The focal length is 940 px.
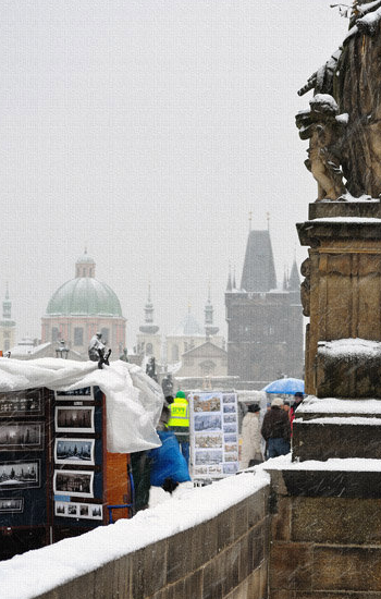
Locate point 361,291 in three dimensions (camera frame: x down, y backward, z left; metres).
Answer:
(-0.05, -5.55, -1.01)

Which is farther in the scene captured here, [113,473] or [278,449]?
[278,449]

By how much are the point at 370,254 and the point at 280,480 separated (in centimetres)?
143

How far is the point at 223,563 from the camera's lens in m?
4.04

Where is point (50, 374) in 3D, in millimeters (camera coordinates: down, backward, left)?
(602, -7665, 1131)

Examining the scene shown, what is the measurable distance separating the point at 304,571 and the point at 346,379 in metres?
1.12

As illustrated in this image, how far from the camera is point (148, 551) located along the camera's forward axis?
3.10 m

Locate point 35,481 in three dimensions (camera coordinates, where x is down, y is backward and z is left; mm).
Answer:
(1519, -7927, 1293)

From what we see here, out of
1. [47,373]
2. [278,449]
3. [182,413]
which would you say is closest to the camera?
[47,373]

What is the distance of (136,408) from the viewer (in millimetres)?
8296

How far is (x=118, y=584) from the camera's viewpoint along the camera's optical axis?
111 inches

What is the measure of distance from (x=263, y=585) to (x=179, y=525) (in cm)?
177

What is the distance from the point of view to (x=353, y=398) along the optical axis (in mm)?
5497

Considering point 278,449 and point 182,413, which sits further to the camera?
point 182,413

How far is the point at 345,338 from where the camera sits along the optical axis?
5.59 metres

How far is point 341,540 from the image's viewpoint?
5.09 meters

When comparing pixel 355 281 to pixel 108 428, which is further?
pixel 108 428

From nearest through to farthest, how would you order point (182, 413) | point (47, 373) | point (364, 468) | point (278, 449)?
point (364, 468)
point (47, 373)
point (278, 449)
point (182, 413)

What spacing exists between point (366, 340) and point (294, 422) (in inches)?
25.8

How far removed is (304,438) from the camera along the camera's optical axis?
5333 millimetres

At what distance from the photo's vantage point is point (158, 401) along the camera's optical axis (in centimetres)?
909

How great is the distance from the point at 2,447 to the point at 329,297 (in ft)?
11.1

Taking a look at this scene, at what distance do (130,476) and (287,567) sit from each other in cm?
370
